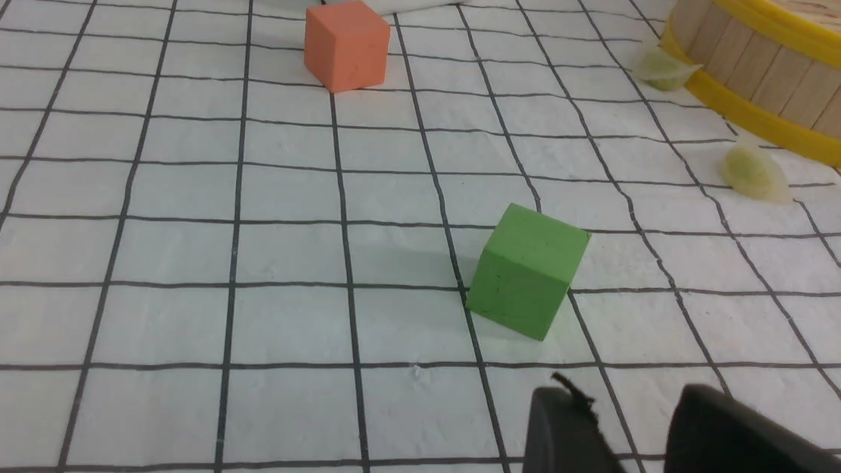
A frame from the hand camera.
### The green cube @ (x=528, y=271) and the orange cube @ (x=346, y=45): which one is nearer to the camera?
The green cube.

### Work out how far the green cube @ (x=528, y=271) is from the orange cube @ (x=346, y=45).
0.182 meters.

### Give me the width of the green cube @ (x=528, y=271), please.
0.035 meters.

